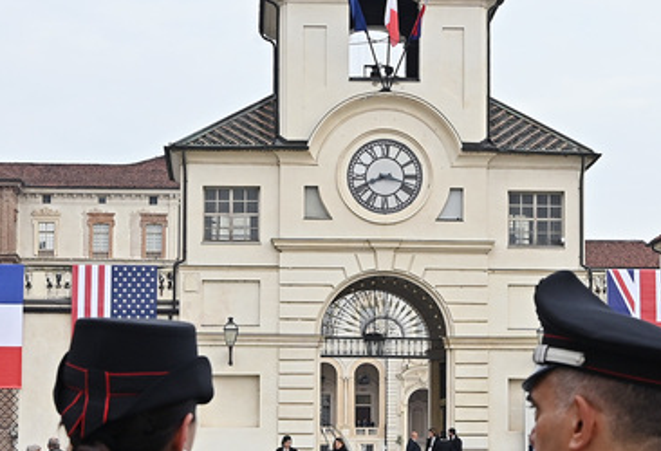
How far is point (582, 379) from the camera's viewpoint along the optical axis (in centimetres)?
255

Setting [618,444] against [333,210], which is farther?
[333,210]

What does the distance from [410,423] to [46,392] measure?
45.0 meters

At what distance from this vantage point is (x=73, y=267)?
36774 millimetres

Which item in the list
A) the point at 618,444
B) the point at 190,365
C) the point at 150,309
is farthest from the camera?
the point at 150,309

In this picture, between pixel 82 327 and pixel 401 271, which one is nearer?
pixel 82 327

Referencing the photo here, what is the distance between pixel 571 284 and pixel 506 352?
33973mm

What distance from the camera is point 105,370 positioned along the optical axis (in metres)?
2.90

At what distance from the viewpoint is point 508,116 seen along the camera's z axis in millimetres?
38073

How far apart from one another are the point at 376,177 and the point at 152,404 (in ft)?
113

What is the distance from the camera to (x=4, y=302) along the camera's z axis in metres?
36.3

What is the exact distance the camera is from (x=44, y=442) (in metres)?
36.8

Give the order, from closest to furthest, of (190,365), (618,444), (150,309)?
(618,444) < (190,365) < (150,309)

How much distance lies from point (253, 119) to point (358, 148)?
289 cm

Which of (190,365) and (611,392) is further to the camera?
(190,365)

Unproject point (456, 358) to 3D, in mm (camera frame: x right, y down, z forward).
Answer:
(3065, 3239, 36421)

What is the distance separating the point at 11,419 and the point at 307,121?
13367 mm

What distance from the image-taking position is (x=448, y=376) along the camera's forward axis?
1438 inches

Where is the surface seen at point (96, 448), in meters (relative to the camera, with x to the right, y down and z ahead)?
(-0.45, 0.43, 2.85)

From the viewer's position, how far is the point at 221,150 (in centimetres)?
3697

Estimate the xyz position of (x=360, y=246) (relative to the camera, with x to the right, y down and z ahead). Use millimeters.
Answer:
(735, 514, 36888)

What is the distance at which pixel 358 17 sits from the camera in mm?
36405

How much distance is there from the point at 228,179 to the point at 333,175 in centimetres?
261
